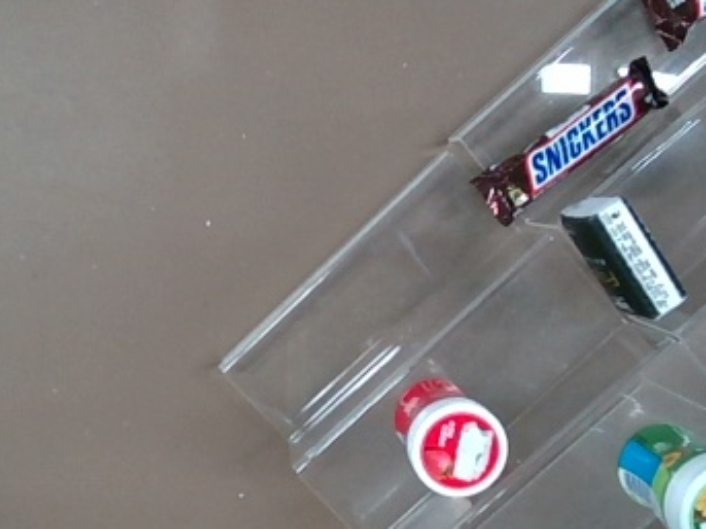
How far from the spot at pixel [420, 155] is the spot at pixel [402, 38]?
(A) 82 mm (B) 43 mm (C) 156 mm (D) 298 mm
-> (A) 82 mm
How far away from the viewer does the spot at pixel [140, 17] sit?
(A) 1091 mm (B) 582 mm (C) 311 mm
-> (B) 582 mm
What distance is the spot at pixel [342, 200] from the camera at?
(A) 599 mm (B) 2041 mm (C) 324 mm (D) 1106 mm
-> (A) 599 mm
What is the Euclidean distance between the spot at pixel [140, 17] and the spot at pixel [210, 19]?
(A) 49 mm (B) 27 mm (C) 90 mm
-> (A) 49 mm
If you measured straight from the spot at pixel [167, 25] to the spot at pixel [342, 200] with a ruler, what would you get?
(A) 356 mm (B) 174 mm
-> (B) 174 mm
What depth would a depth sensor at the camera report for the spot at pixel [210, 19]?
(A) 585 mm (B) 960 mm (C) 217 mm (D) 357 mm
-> (A) 585 mm
